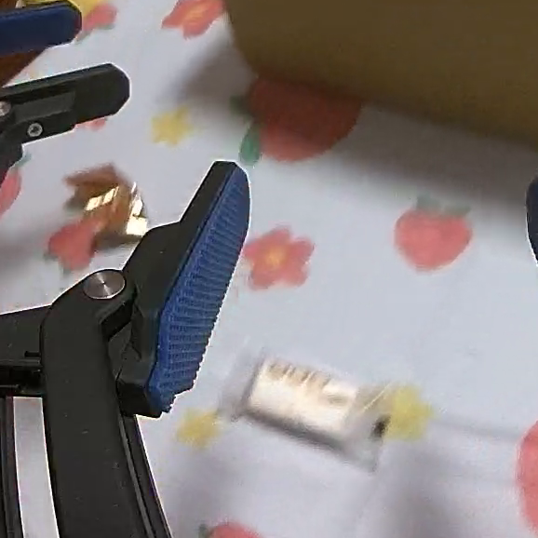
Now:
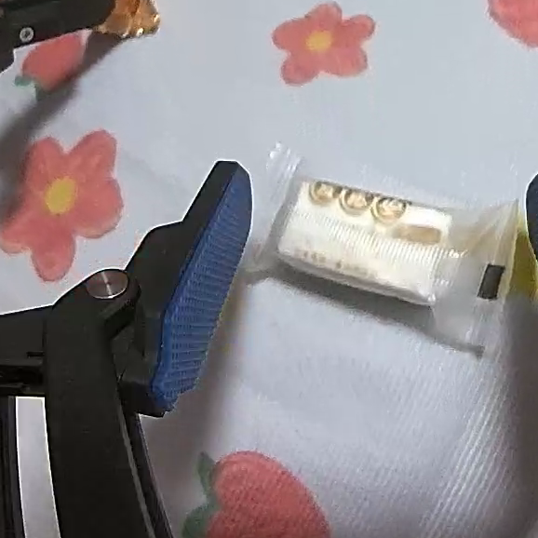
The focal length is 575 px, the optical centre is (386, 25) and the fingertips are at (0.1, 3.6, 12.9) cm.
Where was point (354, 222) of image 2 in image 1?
[296, 388]
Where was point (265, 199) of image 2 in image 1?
[240, 370]
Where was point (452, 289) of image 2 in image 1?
[355, 431]
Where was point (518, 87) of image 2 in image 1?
[408, 300]
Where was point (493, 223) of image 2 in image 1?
[382, 393]
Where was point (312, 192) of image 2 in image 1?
[270, 367]
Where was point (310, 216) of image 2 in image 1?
[268, 383]
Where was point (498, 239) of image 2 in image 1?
[385, 402]
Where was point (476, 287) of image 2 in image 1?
[369, 432]
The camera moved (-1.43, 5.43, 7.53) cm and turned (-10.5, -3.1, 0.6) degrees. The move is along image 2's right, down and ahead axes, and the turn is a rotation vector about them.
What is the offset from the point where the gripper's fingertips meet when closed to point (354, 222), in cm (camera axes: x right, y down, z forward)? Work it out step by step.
In image 1: (296, 388)
Lens distortion: too large to triangulate
Depth by eye ~ 12.7 cm
Right of the camera ~ -0.7 cm
Down from the camera ~ 4.6 cm
Offset = (right, down, depth) - fingertips = (-0.7, 4.6, 12.7) - (0.1, 3.6, 12.9) = (-0.8, 1.0, -0.2) cm
If I closed now, would that point be between the fingertips? yes
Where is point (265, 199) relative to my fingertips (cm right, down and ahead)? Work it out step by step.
In image 1: (240, 370)
Lens distortion: too large to triangulate
Depth by eye ~ 15.0 cm
Right of the camera ~ -3.3 cm
Down from the camera ~ 4.8 cm
Offset = (right, down, depth) - fingertips = (-3.3, 4.8, 15.0) - (0.1, 3.6, 12.9) = (-3.4, 1.2, 2.1) cm
If I closed now, would that point be between the fingertips? no
